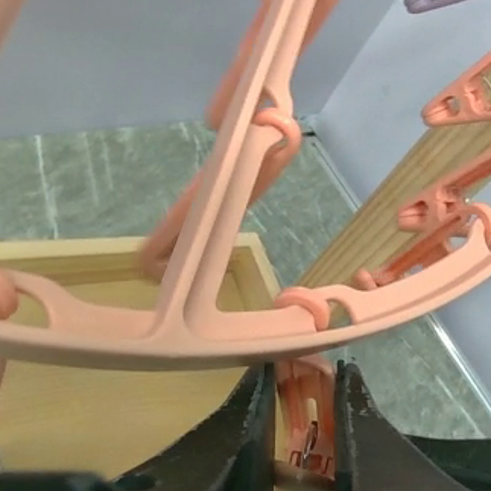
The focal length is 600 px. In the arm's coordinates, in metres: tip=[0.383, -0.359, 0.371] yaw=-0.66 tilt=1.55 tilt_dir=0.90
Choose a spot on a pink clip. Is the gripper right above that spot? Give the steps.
Pink clip: pixel (304, 424)
Going straight down, the gripper lands at: (311, 373)
Error right in the image ~ 0.001 m
Error up in the image ~ -0.012 m
Image right, in the arm's axes = (cos(yaw), sin(yaw)) = (cos(-0.66), sin(-0.66)) = (0.790, -0.613)
Image up, in the arm's axes = (-sin(yaw), cos(yaw)) = (0.613, 0.790)
Move = error right * image right + error up * image up = 0.001 * (0.790, -0.613) + (-0.012) * (0.613, 0.790) = (-0.007, -0.010) m
Goal = tip + move = (0.383, -0.359) + (-0.007, -0.010) = (0.376, -0.369) m
Length of the move = sqrt((-0.007)**2 + (-0.010)**2) = 0.012 m
Lined up (within 0.02 m)? 0.012 < 0.02, so yes
